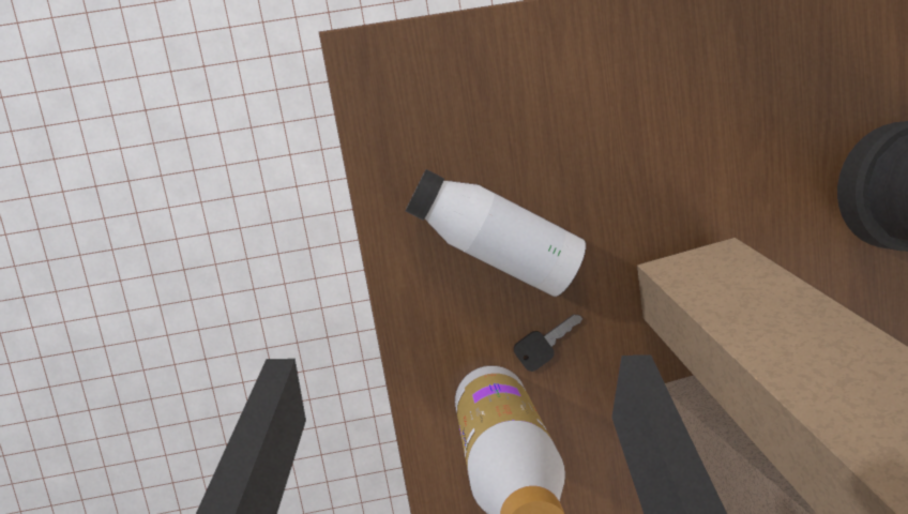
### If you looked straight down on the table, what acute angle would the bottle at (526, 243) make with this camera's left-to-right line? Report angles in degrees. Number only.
27

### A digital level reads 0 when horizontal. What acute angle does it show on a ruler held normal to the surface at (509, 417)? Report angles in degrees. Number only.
0

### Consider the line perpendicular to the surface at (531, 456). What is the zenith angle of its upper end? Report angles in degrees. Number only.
68

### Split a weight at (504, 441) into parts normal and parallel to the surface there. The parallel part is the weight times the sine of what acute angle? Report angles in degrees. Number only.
69

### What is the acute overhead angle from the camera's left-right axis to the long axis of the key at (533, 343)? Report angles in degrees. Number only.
36

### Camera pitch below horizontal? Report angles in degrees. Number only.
81

